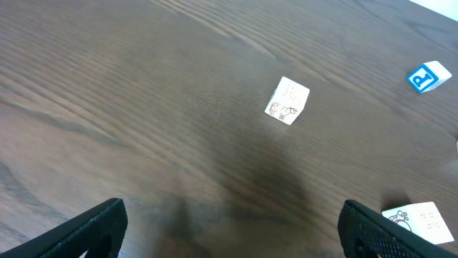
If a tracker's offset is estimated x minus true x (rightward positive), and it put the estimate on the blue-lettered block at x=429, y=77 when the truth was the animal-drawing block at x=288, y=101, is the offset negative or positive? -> Positive.
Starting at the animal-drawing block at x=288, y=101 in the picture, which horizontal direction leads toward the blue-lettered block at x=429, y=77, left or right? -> Right.
